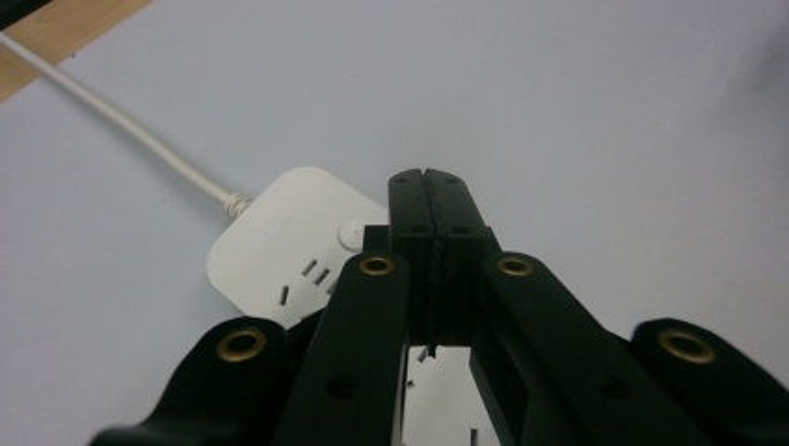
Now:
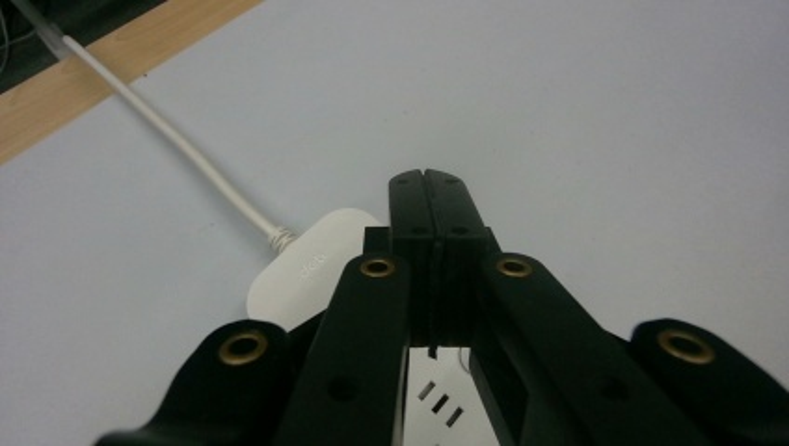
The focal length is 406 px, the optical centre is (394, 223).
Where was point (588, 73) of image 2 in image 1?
[530, 25]
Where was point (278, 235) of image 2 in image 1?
[233, 201]
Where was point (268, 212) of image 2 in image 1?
[223, 184]
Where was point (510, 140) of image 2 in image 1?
[459, 94]
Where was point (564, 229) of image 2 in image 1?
[517, 174]
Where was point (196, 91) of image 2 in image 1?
[133, 69]
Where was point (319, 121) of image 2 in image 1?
[267, 90]
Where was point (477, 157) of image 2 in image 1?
[428, 112]
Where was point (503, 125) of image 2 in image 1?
[451, 80]
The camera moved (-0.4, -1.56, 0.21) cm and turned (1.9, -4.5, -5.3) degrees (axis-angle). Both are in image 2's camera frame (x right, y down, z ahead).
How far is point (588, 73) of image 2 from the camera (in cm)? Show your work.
Same point in image 1: (530, 25)
Lens distortion: small
Without the rotation = (530, 25) rotated by (-1.9, 4.5, 5.3) degrees = (582, 50)
Shift in y = 50 - 73 = -23 px
Pixels from centre = 50 - 223 = -173 px
Depth = (focal length * move down - pixels from centre * move ahead) / shift = (406 * (-1.56) - (-173) * 0.21) / (-23) = (-633.36 - (-36.33)) / (-23) = -597.03 / (-23) = 26.0 cm
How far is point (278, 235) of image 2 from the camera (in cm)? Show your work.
Same point in image 1: (233, 201)
Lens distortion: small
Without the rotation = (233, 201) rotated by (-1.9, 4.5, 5.3) degrees = (271, 202)
Shift in y = 202 - 235 = -33 px
Pixels from centre = 202 - 223 = -21 px
Depth = (focal length * move down - pixels from centre * move ahead) / shift = (406 * (-1.56) - (-21) * 0.21) / (-33) = (-633.36 - (-4.41)) / (-33) = -628.95 / (-33) = 19.1 cm
